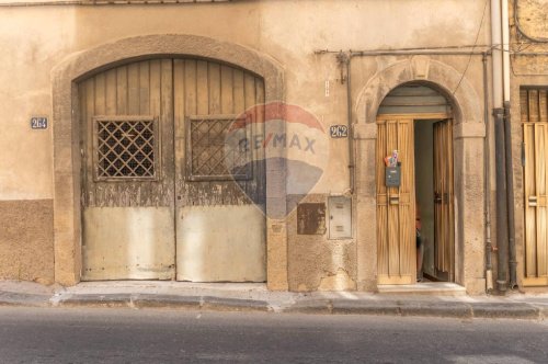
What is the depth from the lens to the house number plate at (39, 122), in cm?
766.4
